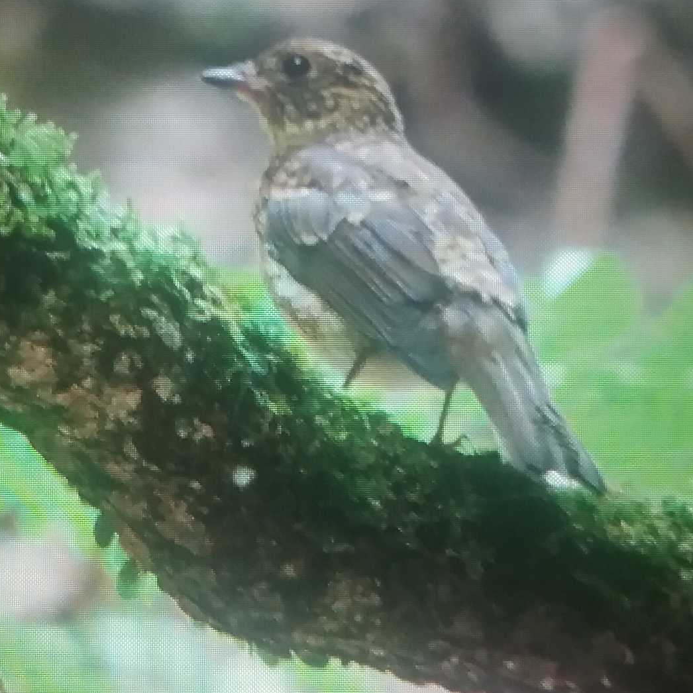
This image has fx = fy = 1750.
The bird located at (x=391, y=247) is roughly 0.048 m across.
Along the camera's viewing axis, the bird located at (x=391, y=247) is 0.383 m out.
